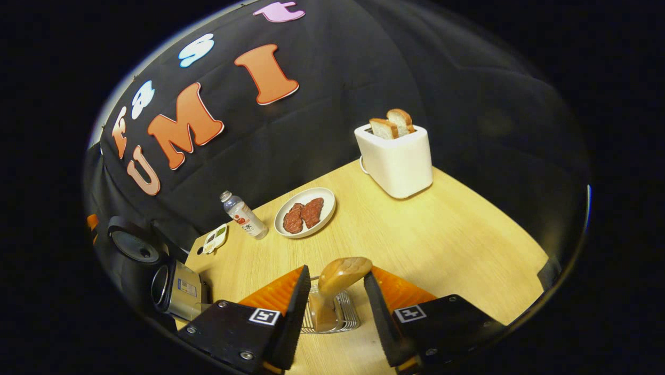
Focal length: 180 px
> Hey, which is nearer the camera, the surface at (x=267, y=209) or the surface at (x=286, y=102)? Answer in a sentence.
The nearer one is the surface at (x=286, y=102).
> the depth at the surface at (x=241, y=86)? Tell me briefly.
About 47 cm from the camera.
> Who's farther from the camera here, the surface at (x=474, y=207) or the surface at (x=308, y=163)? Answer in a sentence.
I'd go with the surface at (x=308, y=163).
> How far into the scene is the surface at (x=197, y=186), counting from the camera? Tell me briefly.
About 62 cm from the camera.
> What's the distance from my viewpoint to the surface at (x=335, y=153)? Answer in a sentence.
It's about 70 cm away.
